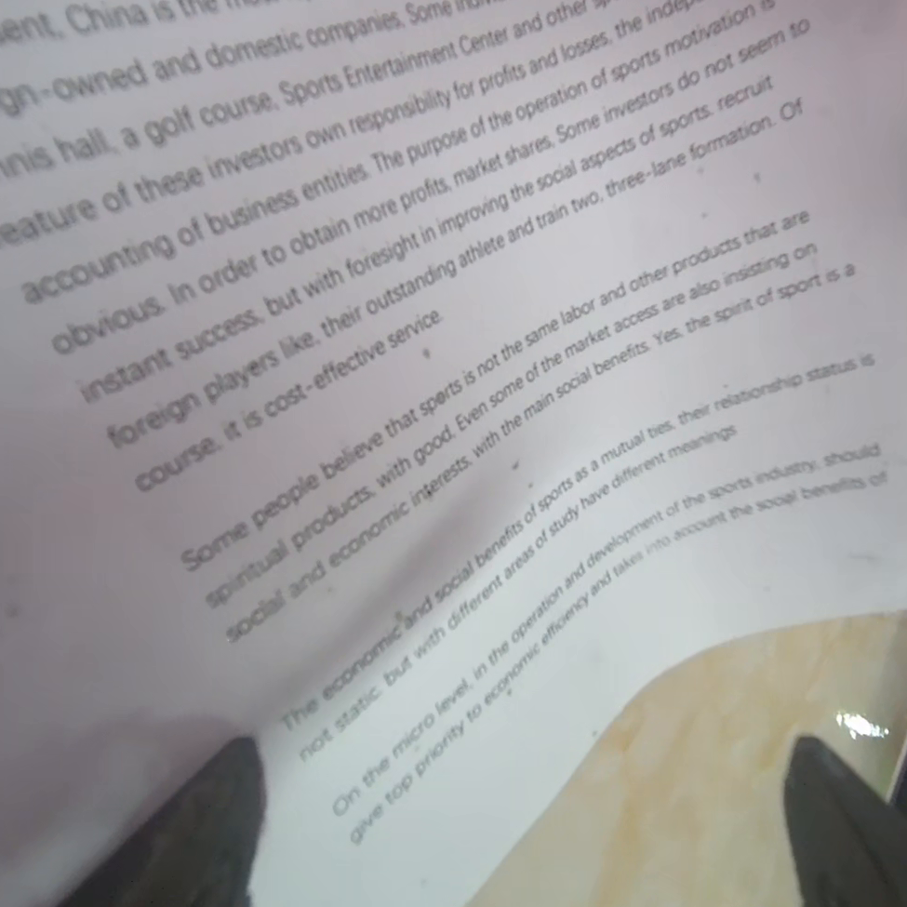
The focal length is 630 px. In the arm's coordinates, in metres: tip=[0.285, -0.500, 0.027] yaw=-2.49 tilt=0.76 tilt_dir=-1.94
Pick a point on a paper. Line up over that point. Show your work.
Paper: at (350, 302)
Where the gripper would land: (418, 698)
Error right in the image ≈ -0.012 m
Error up in the image ≈ 0.067 m
Image right, in the arm's axes = (cos(yaw), sin(yaw)) = (cos(-2.49), sin(-2.49)) = (-0.795, -0.606)
Image up, in the arm's axes = (-sin(yaw), cos(yaw)) = (0.606, -0.795)
Move = error right × image right + error up × image up = -0.012 × (-0.795, -0.606) + 0.067 × (0.606, -0.795) = (0.050, -0.046) m
Goal = tip + move = (0.285, -0.500) + (0.050, -0.046) = (0.335, -0.546) m
Distance to move = √(0.050² + (-0.046)²) = 0.068 m
Lined up already (within 0.02 m)? 0.068 ≥ 0.02, so no
